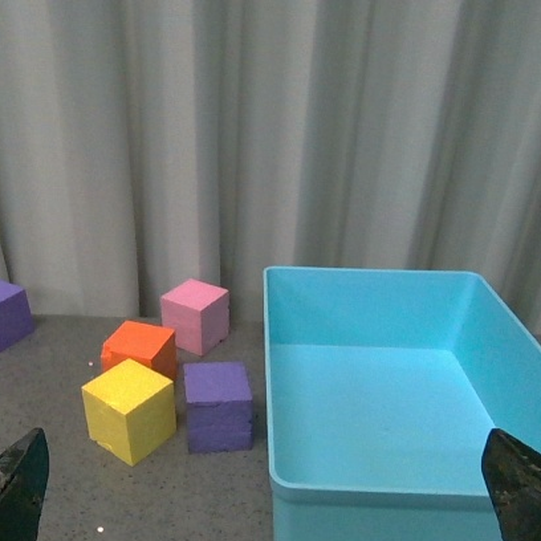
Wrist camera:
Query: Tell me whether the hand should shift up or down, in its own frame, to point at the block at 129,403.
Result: Down
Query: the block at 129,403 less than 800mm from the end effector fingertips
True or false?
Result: True
